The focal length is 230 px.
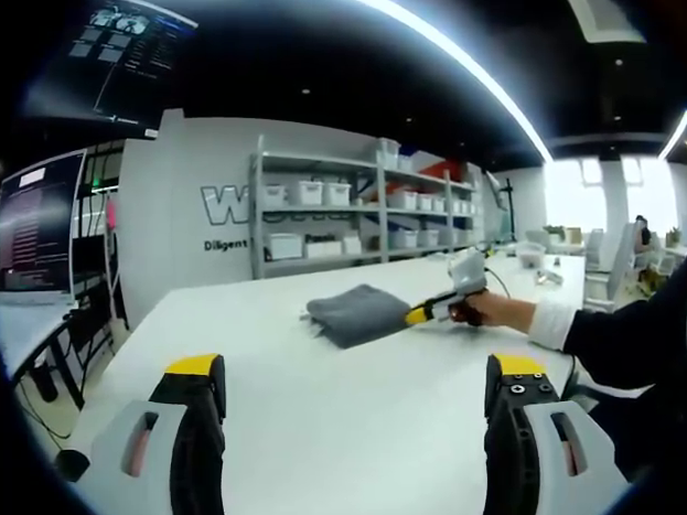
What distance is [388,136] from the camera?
3.56 m

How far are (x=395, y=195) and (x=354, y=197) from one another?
592mm

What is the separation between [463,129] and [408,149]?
114.3cm

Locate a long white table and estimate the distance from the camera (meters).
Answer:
[325,398], 0.258 meters

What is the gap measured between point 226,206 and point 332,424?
276.2 centimetres

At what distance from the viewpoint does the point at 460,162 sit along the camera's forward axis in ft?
15.36

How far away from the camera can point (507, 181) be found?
1.82 m

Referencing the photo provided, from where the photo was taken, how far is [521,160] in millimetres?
4130

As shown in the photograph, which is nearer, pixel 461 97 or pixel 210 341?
pixel 210 341

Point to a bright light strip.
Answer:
(458,57)

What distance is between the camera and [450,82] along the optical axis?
2.05 m

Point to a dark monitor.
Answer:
(39, 223)

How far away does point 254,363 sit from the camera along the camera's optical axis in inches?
13.55

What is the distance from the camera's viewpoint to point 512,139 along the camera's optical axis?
3276 mm

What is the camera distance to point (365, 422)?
8.26 inches

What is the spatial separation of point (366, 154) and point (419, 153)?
5.214ft

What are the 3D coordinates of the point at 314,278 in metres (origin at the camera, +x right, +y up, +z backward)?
(-0.136, -0.099, -1.105)

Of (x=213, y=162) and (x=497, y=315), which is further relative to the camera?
(x=213, y=162)

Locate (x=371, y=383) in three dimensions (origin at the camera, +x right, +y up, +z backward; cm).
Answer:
(3.7, -17.3, -28.8)

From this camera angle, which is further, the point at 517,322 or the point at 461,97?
the point at 461,97
